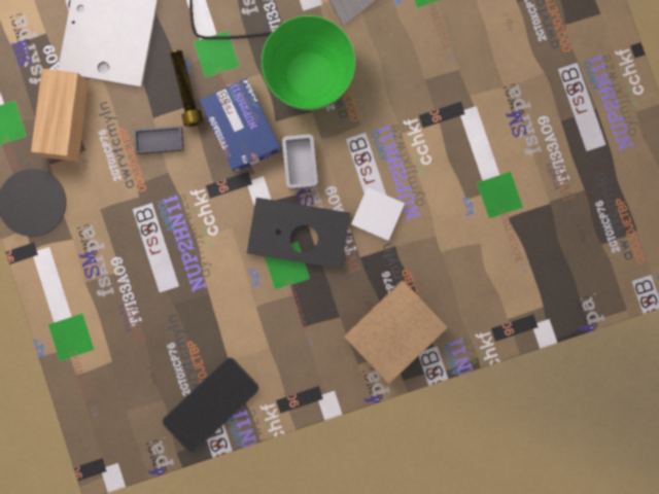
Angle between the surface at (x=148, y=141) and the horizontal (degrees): 0
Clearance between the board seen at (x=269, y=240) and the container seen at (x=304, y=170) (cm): 2.0
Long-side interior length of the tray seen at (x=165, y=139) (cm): 6.5
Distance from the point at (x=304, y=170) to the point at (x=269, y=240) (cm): 11.8
